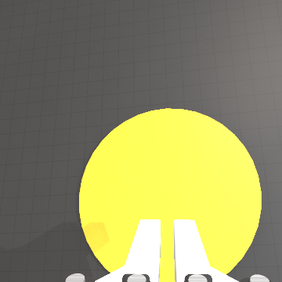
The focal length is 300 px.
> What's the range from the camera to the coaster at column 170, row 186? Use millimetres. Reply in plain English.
The coaster at column 170, row 186 is at a depth of 174 mm.
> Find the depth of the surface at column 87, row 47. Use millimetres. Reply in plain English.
The distance from the camera to the surface at column 87, row 47 comes out to 220 mm.
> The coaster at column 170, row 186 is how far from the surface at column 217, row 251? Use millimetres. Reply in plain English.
A string stretched from the surface at column 217, row 251 to the coaster at column 170, row 186 would measure 42 mm.
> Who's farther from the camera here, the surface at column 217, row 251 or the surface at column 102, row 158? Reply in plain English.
Between the surface at column 102, row 158 and the surface at column 217, row 251, the one that lies farther from the camera is the surface at column 102, row 158.
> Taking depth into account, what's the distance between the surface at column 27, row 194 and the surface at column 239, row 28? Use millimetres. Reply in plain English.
The 3D distance between the surface at column 27, row 194 and the surface at column 239, row 28 comes to 174 mm.
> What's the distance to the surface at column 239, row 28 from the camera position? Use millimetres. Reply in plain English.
From the lens, the surface at column 239, row 28 is about 197 mm away.
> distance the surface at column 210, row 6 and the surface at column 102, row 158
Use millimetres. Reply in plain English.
The vector from the surface at column 210, row 6 to the surface at column 102, row 158 has a length of 127 mm.
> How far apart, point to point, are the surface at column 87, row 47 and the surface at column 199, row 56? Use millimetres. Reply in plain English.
The surface at column 199, row 56 lies at a distance from the surface at column 87, row 47 of about 80 mm.
